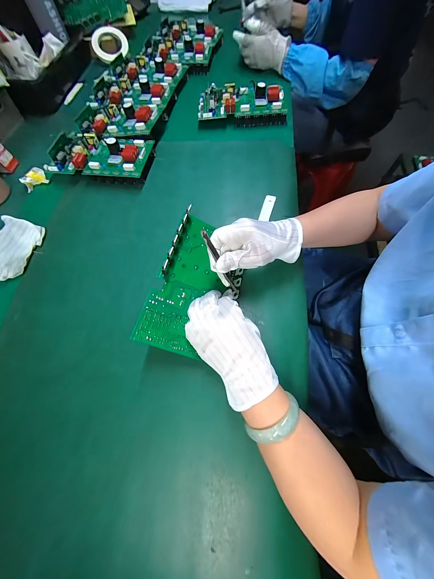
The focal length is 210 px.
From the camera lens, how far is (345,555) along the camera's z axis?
7.89 inches

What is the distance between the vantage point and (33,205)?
18.33 inches

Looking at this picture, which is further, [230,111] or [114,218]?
[230,111]

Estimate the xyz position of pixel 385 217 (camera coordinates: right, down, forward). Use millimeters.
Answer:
(262, -111, 325)

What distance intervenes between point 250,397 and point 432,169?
0.365 m

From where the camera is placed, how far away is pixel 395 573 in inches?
6.77

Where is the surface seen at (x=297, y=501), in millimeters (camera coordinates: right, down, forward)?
(87, 228, 226)

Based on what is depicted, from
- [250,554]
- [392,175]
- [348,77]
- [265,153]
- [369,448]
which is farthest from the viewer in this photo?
[392,175]

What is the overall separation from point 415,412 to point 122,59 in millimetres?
1037

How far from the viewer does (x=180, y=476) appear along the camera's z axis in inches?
10.41

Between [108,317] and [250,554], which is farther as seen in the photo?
[108,317]

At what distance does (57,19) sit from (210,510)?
1.206 m

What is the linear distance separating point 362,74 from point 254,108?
0.322 m

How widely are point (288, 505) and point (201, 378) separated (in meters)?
0.171

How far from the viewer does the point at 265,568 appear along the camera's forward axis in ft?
0.745

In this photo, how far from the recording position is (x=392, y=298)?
0.967 feet

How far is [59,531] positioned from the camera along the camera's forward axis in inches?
10.06

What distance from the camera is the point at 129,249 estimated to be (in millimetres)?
399

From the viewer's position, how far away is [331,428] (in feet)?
1.312

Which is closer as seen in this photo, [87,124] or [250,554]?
[250,554]

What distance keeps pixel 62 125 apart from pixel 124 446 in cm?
81.7

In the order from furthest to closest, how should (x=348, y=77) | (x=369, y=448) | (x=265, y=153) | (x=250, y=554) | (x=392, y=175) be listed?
(x=392, y=175) > (x=348, y=77) > (x=265, y=153) > (x=369, y=448) > (x=250, y=554)

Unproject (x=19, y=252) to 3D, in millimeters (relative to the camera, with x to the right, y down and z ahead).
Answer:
(-376, -70, 397)
